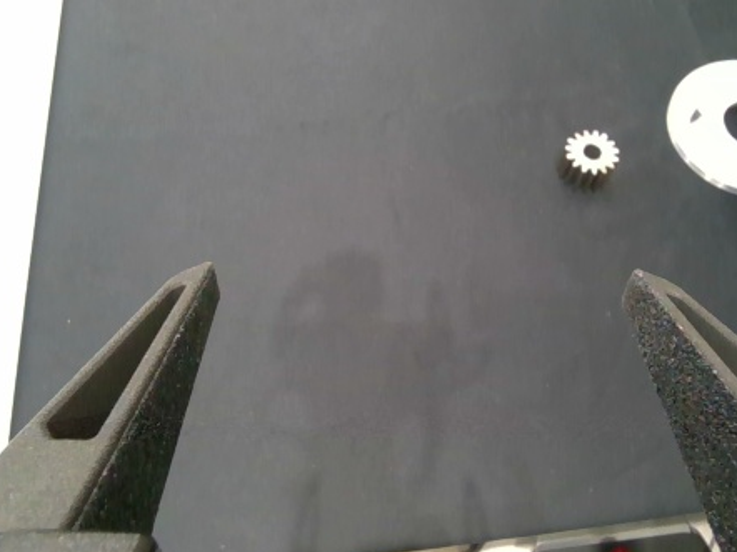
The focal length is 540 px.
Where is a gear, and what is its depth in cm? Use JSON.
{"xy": [589, 159], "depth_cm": 43.2}
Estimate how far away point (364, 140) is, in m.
0.47
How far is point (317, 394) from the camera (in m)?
0.39
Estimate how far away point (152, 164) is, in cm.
45.9
